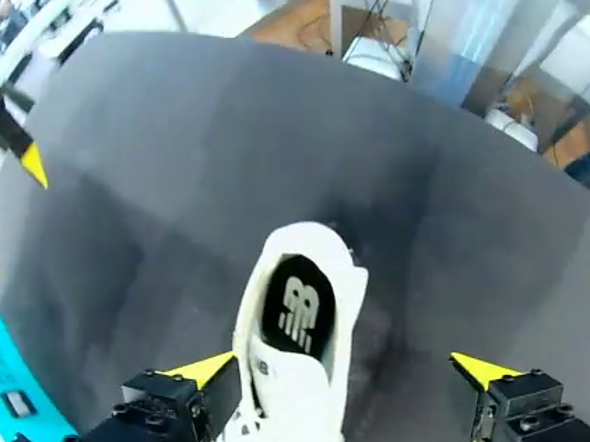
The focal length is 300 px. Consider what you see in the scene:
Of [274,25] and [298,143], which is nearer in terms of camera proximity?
[298,143]

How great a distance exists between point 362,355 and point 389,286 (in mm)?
73

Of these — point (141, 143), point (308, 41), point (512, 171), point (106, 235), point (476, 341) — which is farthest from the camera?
point (308, 41)

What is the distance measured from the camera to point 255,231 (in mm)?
304

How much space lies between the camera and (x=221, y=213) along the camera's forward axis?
31.5cm

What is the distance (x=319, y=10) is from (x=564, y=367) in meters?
2.00

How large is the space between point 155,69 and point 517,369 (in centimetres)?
66.5

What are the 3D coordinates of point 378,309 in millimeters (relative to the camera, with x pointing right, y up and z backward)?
(78, -84, -263)

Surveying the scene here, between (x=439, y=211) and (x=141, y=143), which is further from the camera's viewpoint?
(x=141, y=143)

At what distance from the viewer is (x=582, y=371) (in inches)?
7.66

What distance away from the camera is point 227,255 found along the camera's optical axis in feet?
0.99

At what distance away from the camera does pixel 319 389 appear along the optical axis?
0.523ft

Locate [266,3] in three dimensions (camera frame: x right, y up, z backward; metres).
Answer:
(-0.243, 1.361, -1.486)

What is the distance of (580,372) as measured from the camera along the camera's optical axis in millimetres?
195

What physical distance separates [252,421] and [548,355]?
32.0cm

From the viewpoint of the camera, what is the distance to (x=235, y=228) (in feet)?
1.01

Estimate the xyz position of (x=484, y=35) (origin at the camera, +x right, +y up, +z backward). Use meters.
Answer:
(0.341, 0.374, -0.401)

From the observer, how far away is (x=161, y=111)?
0.38m

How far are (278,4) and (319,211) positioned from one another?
1768 mm

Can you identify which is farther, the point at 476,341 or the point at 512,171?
the point at 512,171

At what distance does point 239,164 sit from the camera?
33.1 cm

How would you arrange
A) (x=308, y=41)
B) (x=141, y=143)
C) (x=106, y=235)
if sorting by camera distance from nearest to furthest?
(x=106, y=235) → (x=141, y=143) → (x=308, y=41)

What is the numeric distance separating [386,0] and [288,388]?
43.96 inches
